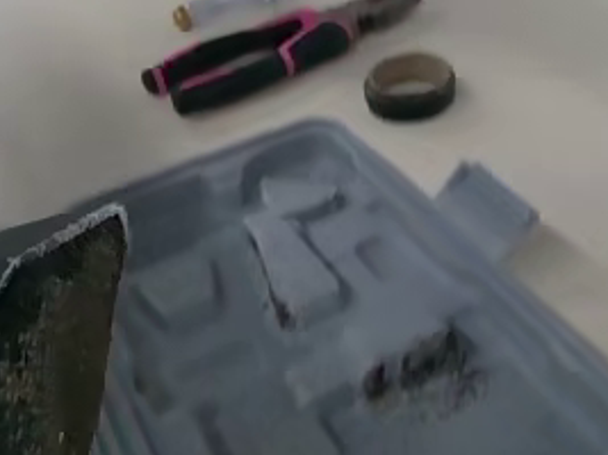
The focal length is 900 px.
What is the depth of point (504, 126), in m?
0.368
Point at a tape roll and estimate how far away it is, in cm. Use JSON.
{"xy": [408, 87], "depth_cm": 39.9}
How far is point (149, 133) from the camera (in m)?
0.406
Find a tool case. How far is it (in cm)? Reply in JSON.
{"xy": [354, 426], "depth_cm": 23.8}
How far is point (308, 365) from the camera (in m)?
0.257
